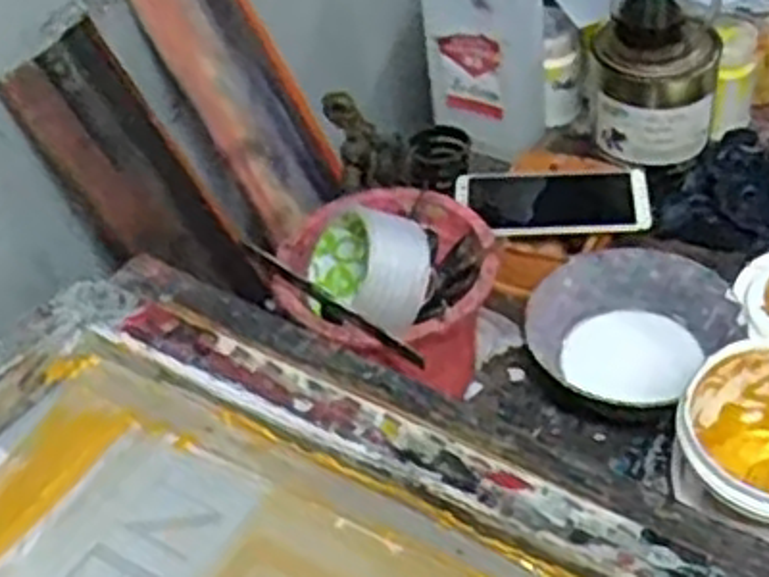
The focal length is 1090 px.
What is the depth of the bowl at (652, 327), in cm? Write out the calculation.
Opposite edges: (524, 330), (744, 330)
Actual size ≈ 16.8 cm
Size in pixels = 744 − 524 = 220 px
Distance from the camera = focal length × actual size / size in pixels = 1090 × 16.8 / 220 = 83.2 cm
